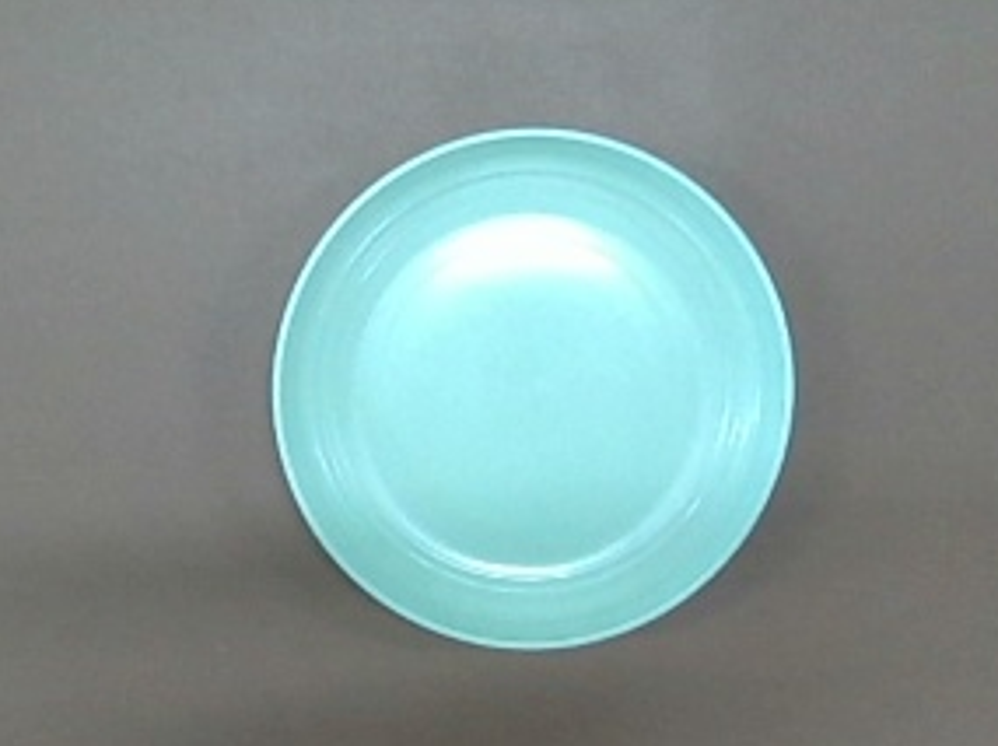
would the blue plate be more than 80 mm across Yes
